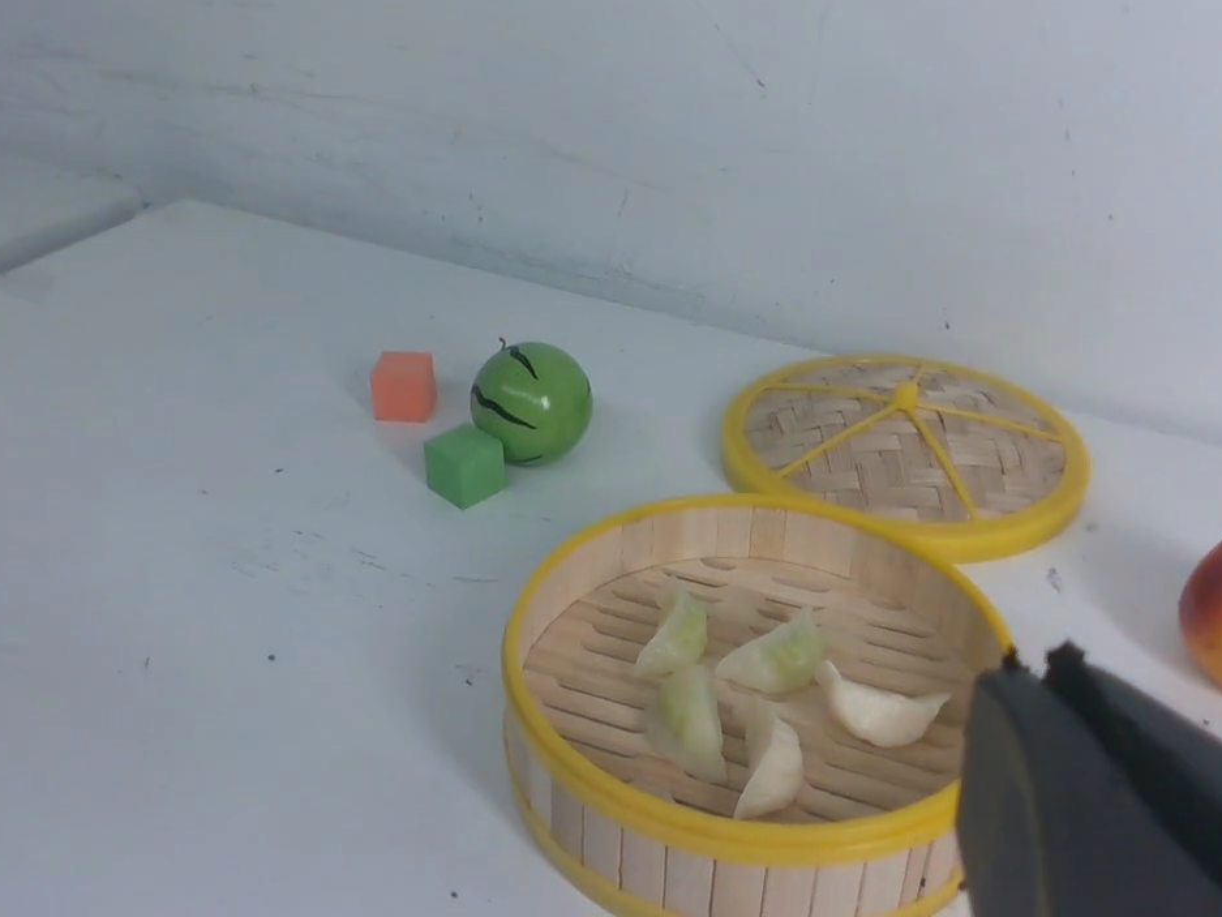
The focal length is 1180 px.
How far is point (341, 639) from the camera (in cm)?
61.7
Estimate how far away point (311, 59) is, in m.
1.02
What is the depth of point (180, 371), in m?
0.87
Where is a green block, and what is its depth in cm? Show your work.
Location: (466, 475)
Endpoints: (426, 483), (502, 449)
Size in pixels = √((502 - 426)² + (483 - 449)²) = 83 px
Actual size ≈ 5.3 cm
Distance from the camera = focal length · actual size / size in pixels = 1180 · 5.3 / 83 = 75.3 cm
